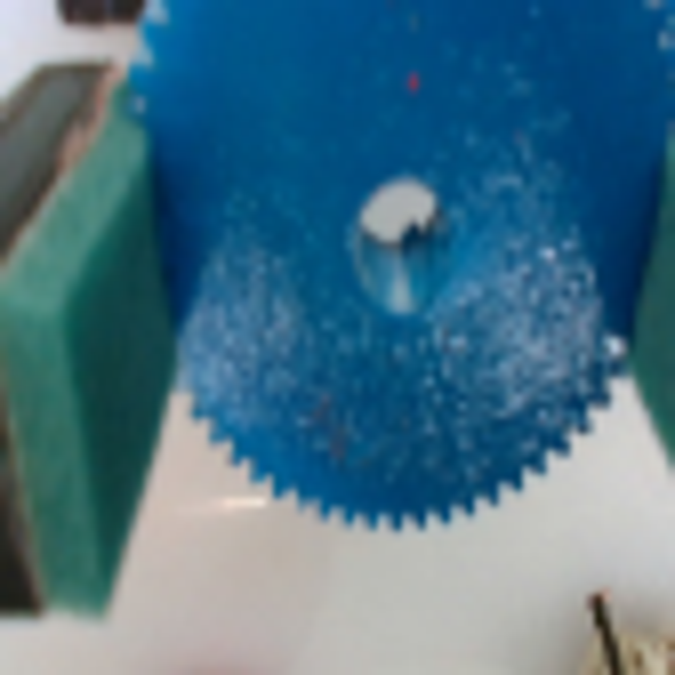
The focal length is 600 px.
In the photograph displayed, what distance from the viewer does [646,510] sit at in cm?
31.1

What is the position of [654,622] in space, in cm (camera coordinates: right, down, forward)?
(19.3, 17.4, 32.4)

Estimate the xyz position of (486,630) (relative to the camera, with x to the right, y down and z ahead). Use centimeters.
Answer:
(8.8, 17.6, 33.5)

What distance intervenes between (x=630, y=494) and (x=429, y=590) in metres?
0.127

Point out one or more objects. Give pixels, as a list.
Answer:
- blue gear (381, 381)

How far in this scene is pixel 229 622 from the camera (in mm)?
339

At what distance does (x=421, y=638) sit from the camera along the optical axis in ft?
1.105

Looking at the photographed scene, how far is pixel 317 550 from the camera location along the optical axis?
12.77 inches

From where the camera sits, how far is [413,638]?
1.105 ft

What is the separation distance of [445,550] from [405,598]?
0.129 ft

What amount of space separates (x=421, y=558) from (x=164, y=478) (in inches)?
5.93

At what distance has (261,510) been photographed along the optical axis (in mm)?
320

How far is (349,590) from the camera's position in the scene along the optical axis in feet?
1.082

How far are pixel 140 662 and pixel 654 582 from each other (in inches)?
12.76

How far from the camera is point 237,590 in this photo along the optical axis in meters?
0.334
